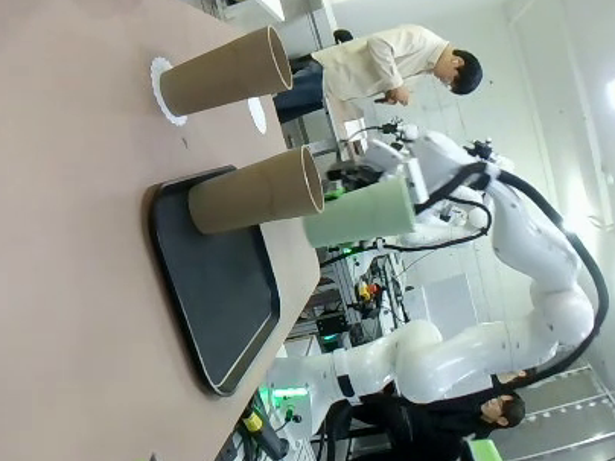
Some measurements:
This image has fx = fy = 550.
Operator: What's the distance between the point at [609, 131] and the point at [513, 151]?
[A] 1.80 m [B] 6.03 m [C] 3.29 m
Robot: A
Operator: Between the point at [538, 171] and the point at [344, 232], how far is it?
[A] 5.31 m [B] 10.31 m [C] 20.01 m
Robot: A
Operator: Work out how far the point at [570, 28] is from the camera's viewpoint.
[A] 3.99 m [B] 1.11 m [C] 2.10 m
Robot: A
Operator: How far off is the point at [344, 232] from whoever took this picture?
[A] 0.84 m [B] 0.11 m [C] 0.21 m [D] 0.42 m
Robot: A
Operator: Checking: how far is the point at [513, 151] from my camera right now?
[A] 5.57 m [B] 1.29 m [C] 2.68 m
Robot: A
Operator: distance the point at [530, 119] and the point at [302, 26]
[A] 1.49 m [B] 0.81 m [C] 2.75 m
Robot: C
Operator: the depth at the point at [530, 119]?
[A] 5.44 m [B] 8.19 m
Robot: A
